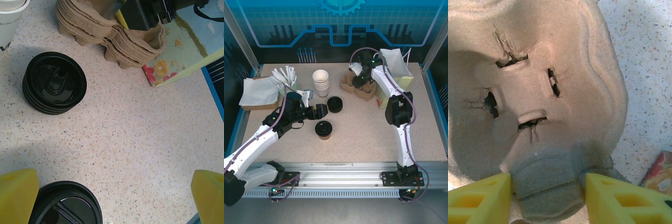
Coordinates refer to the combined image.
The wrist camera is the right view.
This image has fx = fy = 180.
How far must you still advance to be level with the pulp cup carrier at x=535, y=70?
Approximately 6.8 cm.
